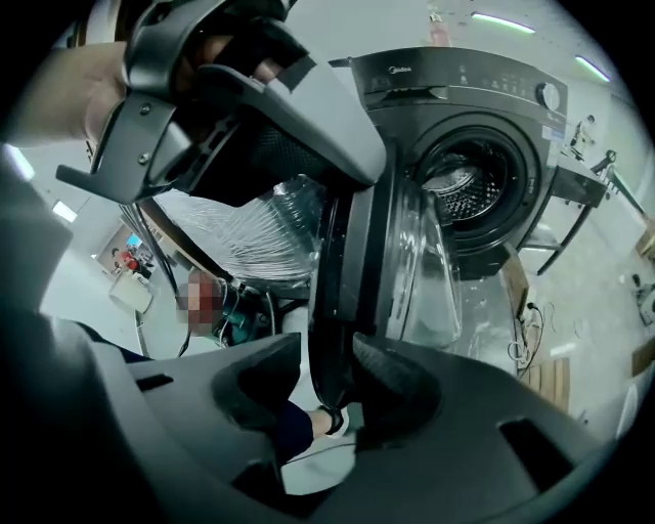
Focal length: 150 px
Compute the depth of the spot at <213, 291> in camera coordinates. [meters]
0.613
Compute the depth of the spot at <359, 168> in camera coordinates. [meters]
0.092
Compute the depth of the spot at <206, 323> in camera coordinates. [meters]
0.543
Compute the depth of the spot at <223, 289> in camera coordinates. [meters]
0.664
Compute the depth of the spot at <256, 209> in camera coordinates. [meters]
0.421
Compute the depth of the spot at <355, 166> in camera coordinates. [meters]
0.091
